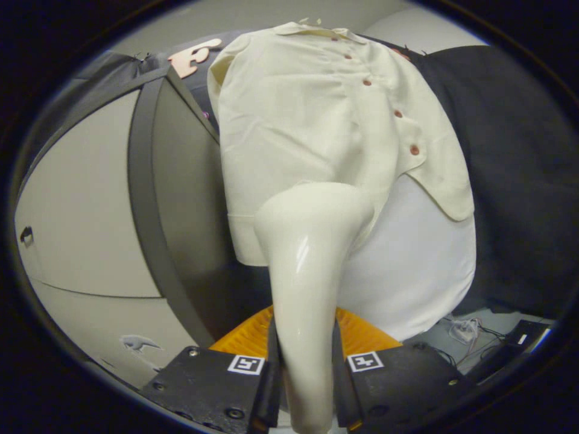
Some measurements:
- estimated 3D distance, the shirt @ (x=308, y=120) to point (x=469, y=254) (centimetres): 35.0
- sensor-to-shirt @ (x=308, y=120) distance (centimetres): 22.3
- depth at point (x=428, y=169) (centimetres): 23.0
